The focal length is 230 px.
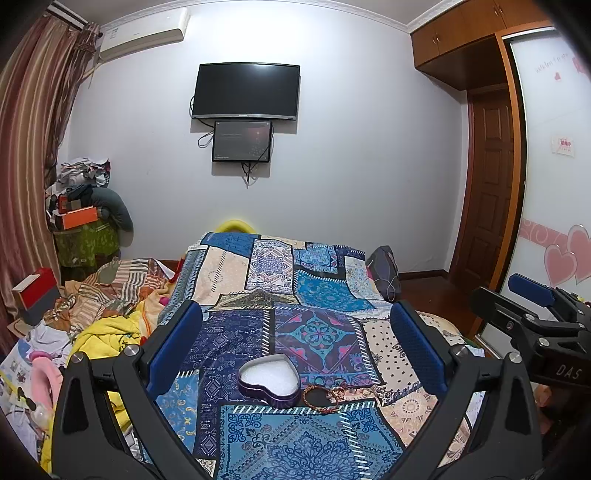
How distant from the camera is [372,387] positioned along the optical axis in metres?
0.33

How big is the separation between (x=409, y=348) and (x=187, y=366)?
40.8 cm

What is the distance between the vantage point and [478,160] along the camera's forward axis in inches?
62.00

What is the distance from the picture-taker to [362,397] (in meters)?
0.31

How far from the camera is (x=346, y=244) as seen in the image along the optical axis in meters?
1.83

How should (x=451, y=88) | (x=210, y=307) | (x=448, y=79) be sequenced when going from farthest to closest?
(x=451, y=88) → (x=448, y=79) → (x=210, y=307)

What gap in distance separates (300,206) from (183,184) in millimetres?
895

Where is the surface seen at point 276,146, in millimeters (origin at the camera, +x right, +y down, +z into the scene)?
(-143, -653, 1519)

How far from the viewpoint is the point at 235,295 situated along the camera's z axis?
0.67 m

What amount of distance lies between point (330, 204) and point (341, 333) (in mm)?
1344

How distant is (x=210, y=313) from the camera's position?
0.49 metres

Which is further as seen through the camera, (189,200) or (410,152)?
(410,152)

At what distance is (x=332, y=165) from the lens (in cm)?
162.2

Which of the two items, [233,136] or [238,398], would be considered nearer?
[238,398]

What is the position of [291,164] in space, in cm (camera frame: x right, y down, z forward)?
(-3.8, -53.1, 157.4)

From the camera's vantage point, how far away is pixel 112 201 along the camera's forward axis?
1.22 meters

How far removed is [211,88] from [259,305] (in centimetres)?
148.6

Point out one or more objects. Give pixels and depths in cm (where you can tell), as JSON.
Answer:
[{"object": "bed", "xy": [317, 442]}, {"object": "beaded bracelet", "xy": [320, 397]}, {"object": "lidless heart-shaped tin", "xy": [268, 380], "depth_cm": 30.9}]
